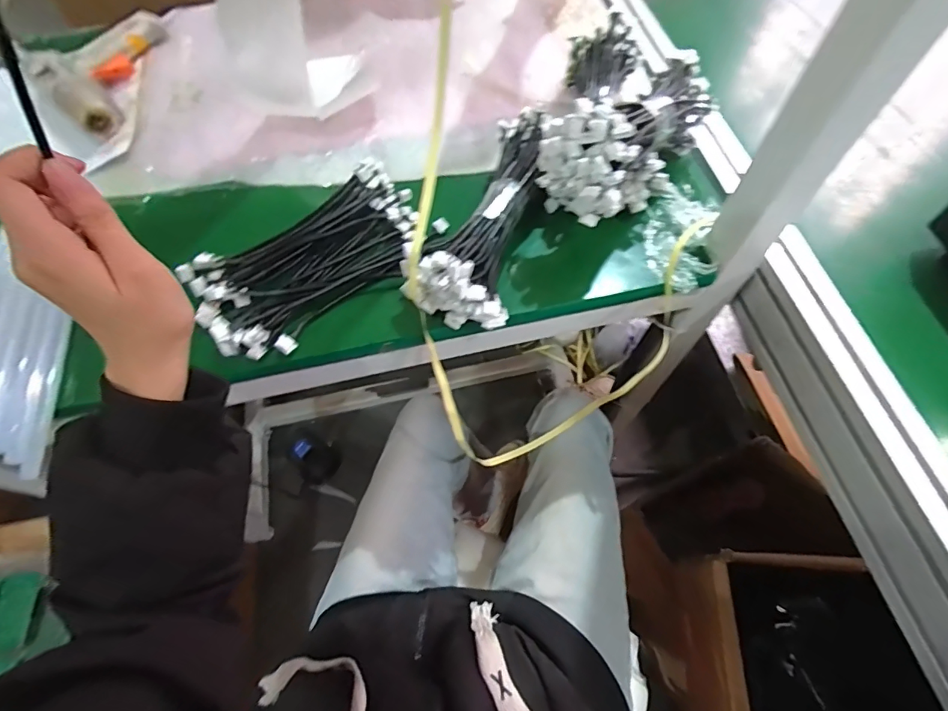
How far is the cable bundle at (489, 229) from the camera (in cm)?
42.9
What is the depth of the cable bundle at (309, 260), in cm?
44.2
